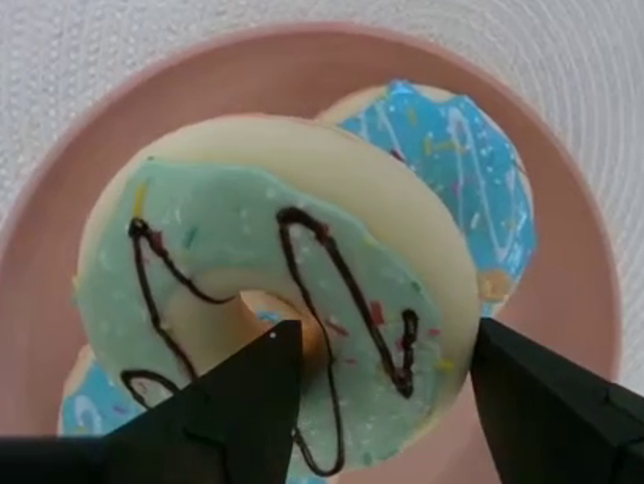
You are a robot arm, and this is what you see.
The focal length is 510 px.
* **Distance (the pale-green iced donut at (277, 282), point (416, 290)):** 2.4 cm
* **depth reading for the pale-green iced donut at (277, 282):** 8.8 cm
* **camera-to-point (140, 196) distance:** 8.7 cm
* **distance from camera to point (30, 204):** 13.5 cm
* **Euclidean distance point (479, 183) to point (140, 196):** 9.6 cm
